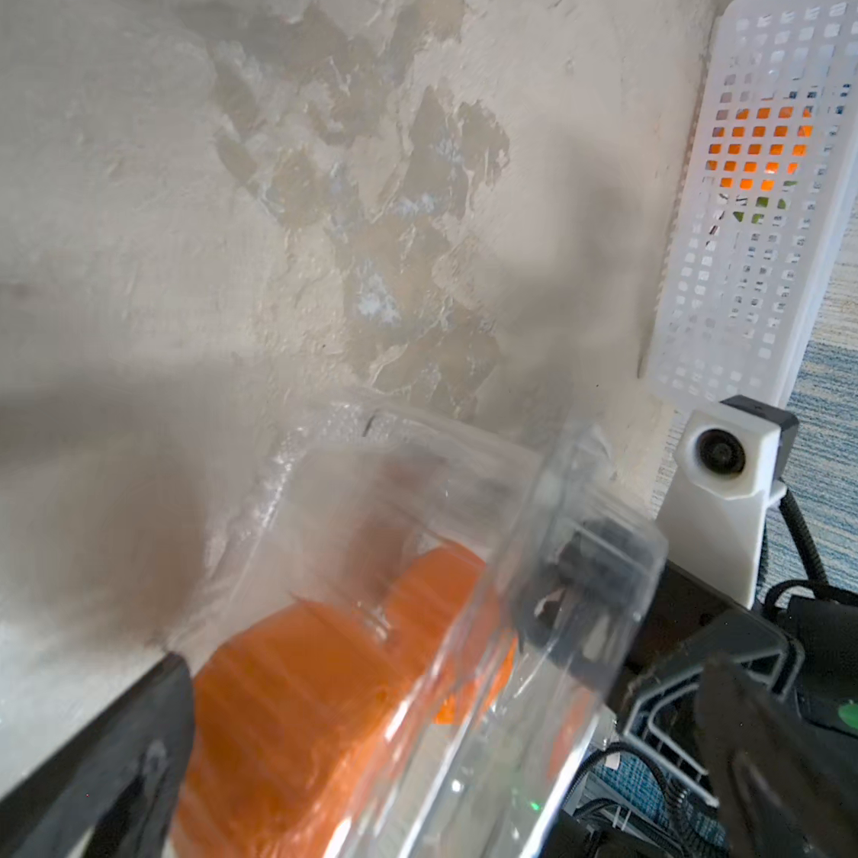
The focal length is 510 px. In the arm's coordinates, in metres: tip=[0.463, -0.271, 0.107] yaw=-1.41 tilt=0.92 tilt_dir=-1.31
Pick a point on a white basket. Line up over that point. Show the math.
White basket: at (806, 43)
Going straight down, the gripper lands at: (210, 508)
Error right in the image ≈ 0.380 m
Error up in the image ≈ 0.147 m
Image right, in the arm's axes = (cos(yaw), sin(yaw)) = (cos(-1.41), sin(-1.41)) = (0.160, -0.987)
Image up, in the arm's axes = (-sin(yaw), cos(yaw)) = (0.987, 0.160)
Move = error right × image right + error up × image up = 0.380 × (0.160, -0.987) + 0.147 × (0.987, 0.160) = (0.206, -0.352) m
New position = tip + move = (0.463, -0.271) + (0.206, -0.352) = (0.669, -0.623) m
Distance to move = √(0.206² + (-0.352)²) = 0.408 m
Lined up before the move (within 0.02 m)? 0.408 ≥ 0.02, so no
